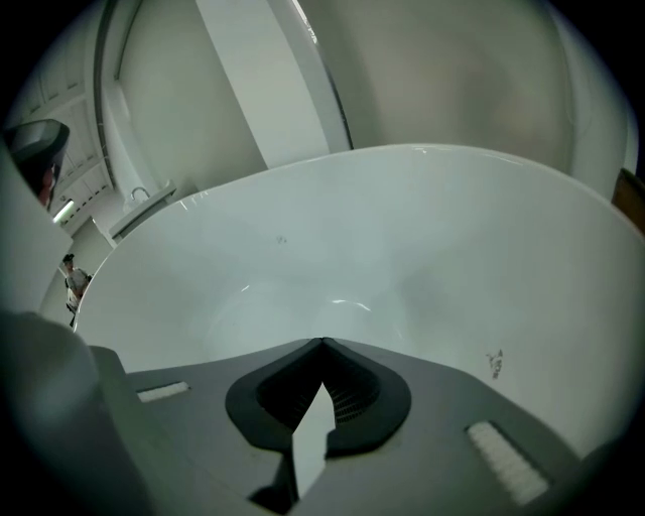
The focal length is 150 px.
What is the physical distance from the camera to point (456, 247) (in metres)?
0.223

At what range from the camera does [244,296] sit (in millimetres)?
661

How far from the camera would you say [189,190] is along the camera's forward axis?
89.7cm

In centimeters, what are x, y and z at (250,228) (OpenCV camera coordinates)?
(-26.6, -11.6, 52.3)

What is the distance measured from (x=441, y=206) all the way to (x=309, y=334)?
47.5 cm

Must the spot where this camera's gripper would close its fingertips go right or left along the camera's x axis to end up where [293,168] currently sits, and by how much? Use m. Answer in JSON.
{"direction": "left", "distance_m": 0.066}

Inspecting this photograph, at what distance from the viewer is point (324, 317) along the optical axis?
475 millimetres

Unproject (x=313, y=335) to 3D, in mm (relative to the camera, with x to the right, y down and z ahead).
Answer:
(-28, 236, 448)

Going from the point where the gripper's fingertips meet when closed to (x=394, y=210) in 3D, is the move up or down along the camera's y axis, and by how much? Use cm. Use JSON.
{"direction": "up", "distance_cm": 15.4}

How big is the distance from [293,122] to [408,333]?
0.610 meters

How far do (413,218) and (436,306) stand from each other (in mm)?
206

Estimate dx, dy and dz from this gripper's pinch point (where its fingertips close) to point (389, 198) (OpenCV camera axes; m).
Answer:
(0.141, -0.177, 0.172)

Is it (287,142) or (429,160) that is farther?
(287,142)

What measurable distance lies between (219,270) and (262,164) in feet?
1.778

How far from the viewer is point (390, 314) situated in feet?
1.277

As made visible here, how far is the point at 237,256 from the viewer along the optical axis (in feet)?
2.043

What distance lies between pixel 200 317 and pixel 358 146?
100.2 centimetres

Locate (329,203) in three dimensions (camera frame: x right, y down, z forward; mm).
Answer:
(15, -137, 354)

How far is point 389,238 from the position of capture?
12.71 inches

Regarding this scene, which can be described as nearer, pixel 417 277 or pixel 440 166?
pixel 440 166

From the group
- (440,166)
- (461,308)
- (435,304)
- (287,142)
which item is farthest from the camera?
(287,142)

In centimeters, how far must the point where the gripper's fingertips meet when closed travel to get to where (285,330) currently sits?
44.5

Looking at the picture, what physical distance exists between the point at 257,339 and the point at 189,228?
618 millimetres

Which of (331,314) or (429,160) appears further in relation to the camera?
(331,314)

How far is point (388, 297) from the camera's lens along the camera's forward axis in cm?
39.0

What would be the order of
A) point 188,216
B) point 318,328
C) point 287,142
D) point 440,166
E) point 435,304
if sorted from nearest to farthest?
point 440,166 → point 435,304 → point 287,142 → point 318,328 → point 188,216

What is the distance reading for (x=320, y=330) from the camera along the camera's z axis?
0.453 meters
